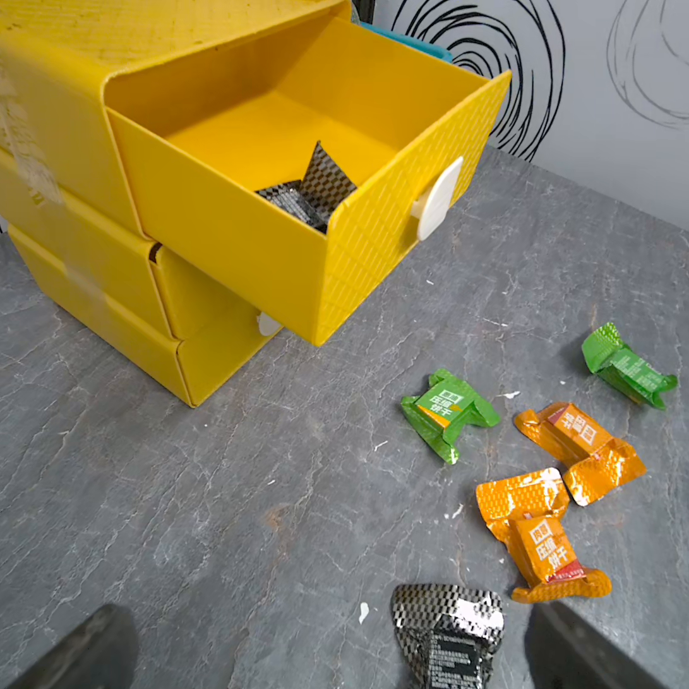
To find the black checkered foil packet at (448, 622) in a copy of this photo flipped top-to-bottom, should you look on the left or right?
Right.

Would sliding the green packet at (612, 362) rightward in the image start closing the horizontal gap to the black checkered foil packet at (448, 622)?
No.

If a portrait-mode effect kept the foreground crisp and blurred the background, which of the green packet at (612, 362) or the black checkered foil packet at (448, 622) would end up sharper?
The black checkered foil packet.

